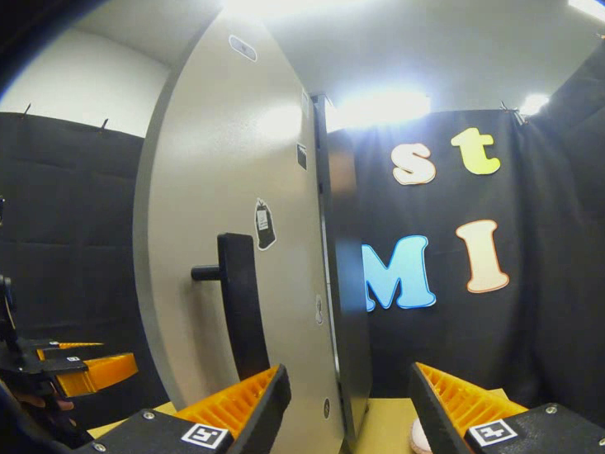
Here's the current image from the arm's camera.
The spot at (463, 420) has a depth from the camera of 0.062 meters.
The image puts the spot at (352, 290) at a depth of 0.503 meters.
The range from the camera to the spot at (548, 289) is 0.554 meters.
